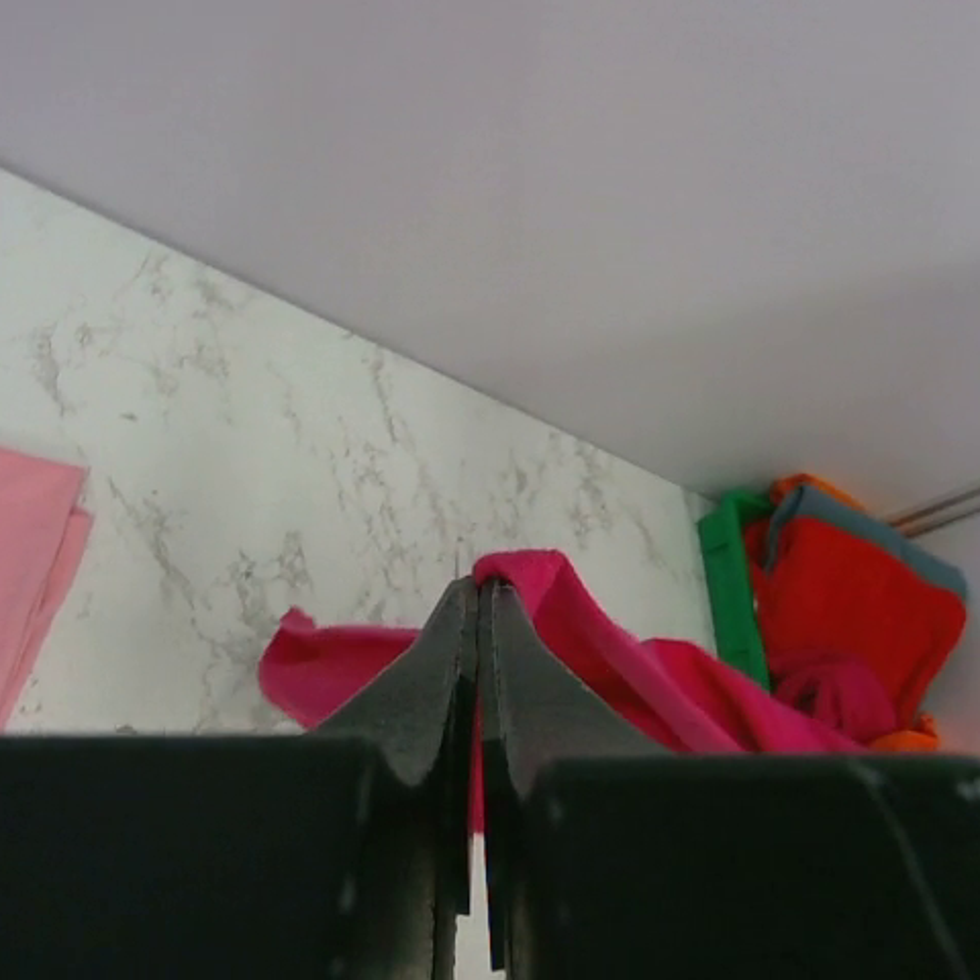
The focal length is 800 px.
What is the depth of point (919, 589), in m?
0.873
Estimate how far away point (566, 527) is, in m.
0.820
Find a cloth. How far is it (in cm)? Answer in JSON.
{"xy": [836, 593], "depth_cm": 84.8}
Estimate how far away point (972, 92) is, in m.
0.530
